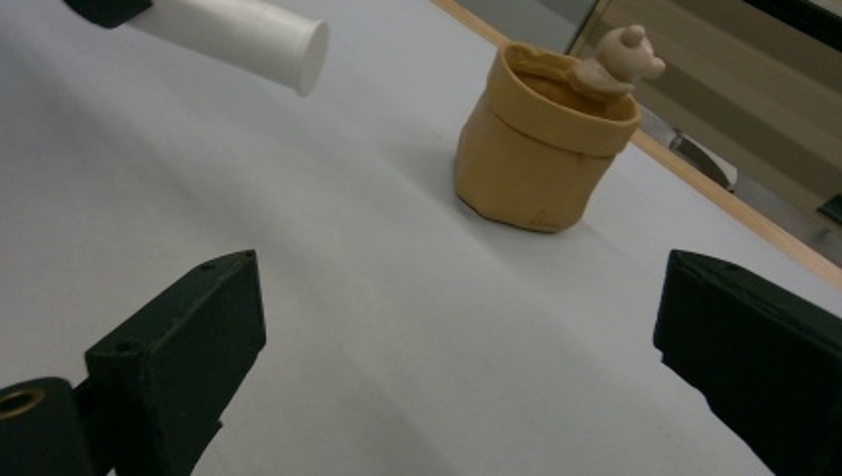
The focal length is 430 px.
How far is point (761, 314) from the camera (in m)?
0.069
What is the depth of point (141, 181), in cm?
18.5
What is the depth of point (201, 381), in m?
0.066
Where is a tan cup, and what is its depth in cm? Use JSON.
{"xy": [545, 133], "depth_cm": 19.5}
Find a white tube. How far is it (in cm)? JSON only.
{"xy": [243, 32], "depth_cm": 13.8}
